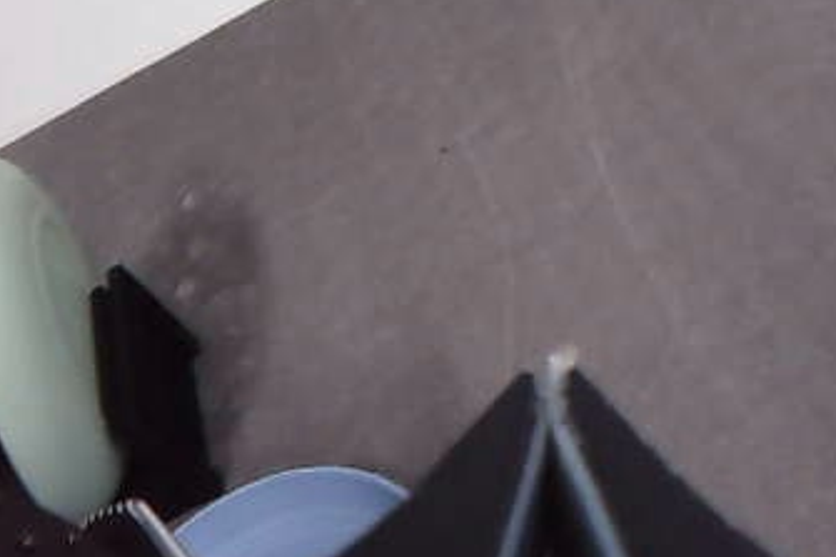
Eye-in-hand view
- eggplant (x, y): Not in view.
